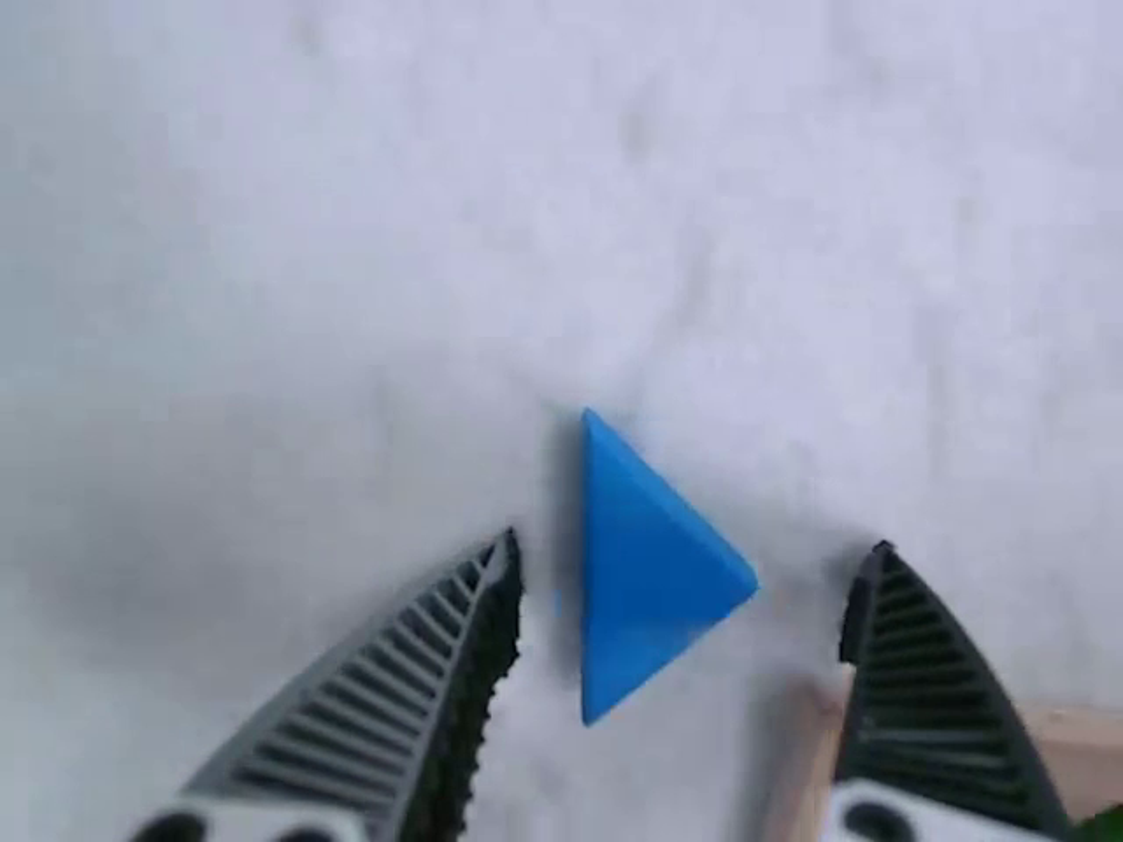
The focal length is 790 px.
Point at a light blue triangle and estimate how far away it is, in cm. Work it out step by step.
Position in the image: (650, 569)
Opposite edges: (581, 567), (751, 567)
Size in the image = 751 - 581 = 170 px
Actual size ≈ 2.4 cm
Depth = focal length × actual size / size in the image = 790 × 2.4 / 170 = 11.2 cm
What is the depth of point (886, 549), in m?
0.114
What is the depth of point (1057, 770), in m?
0.122
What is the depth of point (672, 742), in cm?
12.9
